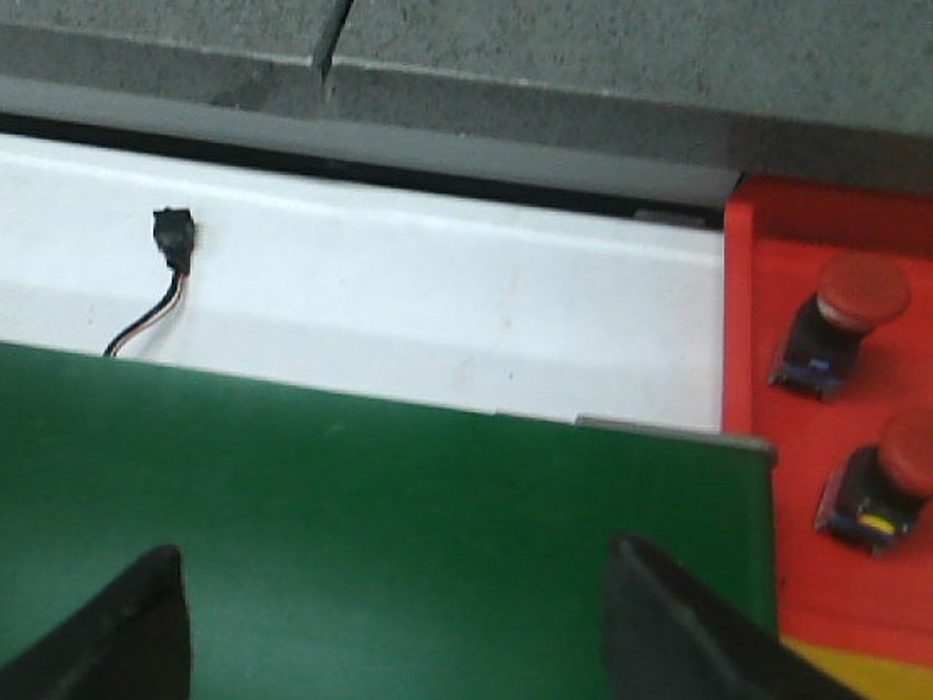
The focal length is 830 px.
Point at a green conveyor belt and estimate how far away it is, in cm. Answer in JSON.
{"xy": [398, 561], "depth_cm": 31.1}
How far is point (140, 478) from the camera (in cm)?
32.9
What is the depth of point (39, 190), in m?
0.496
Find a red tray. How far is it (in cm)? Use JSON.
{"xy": [846, 598], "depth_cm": 36.4}
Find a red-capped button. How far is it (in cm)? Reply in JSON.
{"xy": [906, 438], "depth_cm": 32.3}
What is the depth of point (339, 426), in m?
0.338
